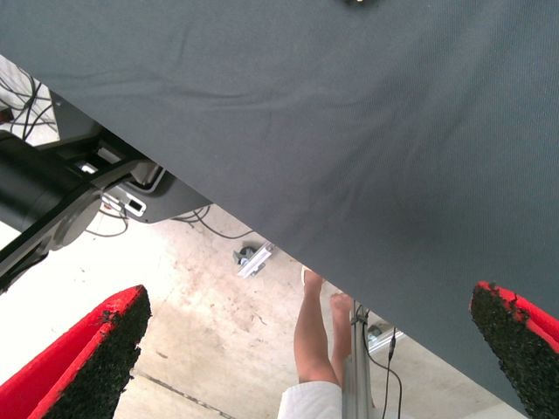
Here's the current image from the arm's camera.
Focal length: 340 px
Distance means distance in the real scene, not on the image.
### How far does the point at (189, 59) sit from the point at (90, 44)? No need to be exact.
around 7 cm

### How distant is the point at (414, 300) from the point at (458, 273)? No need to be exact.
around 5 cm

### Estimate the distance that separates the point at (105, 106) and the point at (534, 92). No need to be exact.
around 30 cm

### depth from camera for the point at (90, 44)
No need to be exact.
around 24 cm

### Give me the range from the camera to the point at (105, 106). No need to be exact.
around 26 cm

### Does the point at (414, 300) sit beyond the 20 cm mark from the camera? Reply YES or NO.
YES

